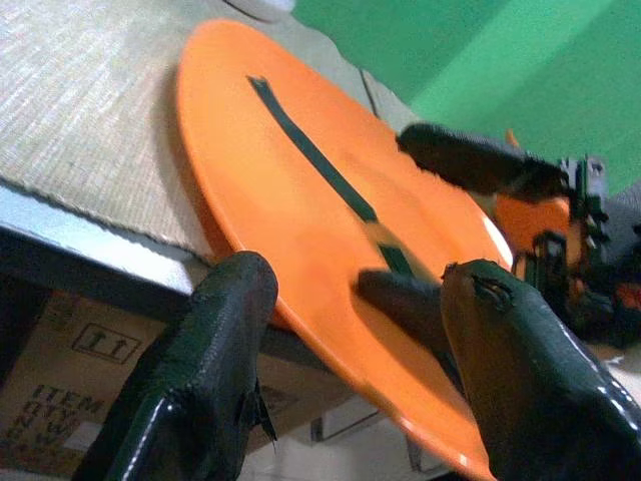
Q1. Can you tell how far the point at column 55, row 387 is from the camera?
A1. approximately 434 mm

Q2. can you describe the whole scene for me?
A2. black gripper fingers are close to a smooth orange oval object with a dark stripe, which is leaning over the edge of a table with a tan, woven-looking top. below the table there's brown cardboard with printed lettering and arrows. a bright green surface fills the upper right of the background.

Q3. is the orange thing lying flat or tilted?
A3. tilted, hanging over the edge

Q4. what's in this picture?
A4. a big orange disc-like object with a dark strip across it is tipped over the edge of a table, with black gripper fingers around it.

